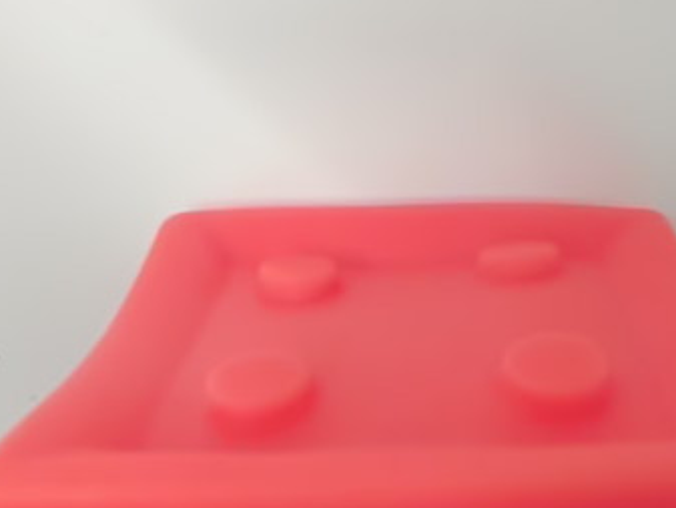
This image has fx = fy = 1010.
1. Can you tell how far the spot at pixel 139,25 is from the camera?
0.109 m
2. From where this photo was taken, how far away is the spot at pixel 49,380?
0.125 m
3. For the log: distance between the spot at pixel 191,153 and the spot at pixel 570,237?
0.043 m
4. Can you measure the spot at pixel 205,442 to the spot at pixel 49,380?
0.059 m
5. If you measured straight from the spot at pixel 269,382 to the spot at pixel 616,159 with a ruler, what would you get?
0.054 m
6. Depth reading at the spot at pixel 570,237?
0.098 m
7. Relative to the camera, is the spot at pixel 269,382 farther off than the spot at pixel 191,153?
No
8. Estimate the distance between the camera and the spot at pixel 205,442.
0.071 m
